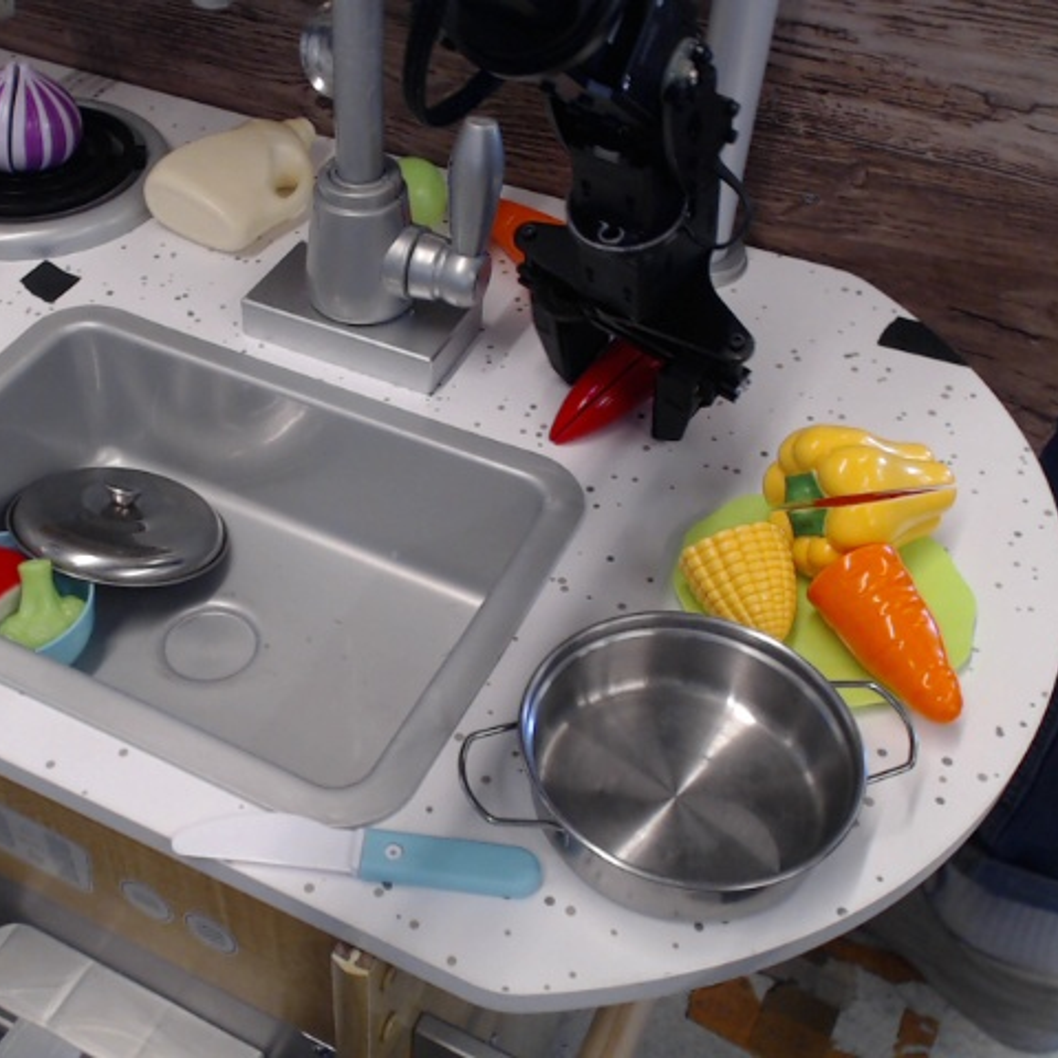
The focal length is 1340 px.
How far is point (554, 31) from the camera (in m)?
0.316
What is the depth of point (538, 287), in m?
0.514
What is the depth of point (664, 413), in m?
0.514
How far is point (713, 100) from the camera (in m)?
0.412
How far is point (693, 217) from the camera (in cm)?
46.4
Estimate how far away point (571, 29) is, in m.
0.317
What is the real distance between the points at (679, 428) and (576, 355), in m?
0.059
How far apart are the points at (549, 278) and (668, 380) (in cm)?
6.2
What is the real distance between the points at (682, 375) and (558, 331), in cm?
5.9
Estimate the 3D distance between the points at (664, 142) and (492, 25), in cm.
11.8
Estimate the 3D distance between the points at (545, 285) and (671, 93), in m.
0.136
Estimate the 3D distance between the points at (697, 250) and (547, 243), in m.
0.056
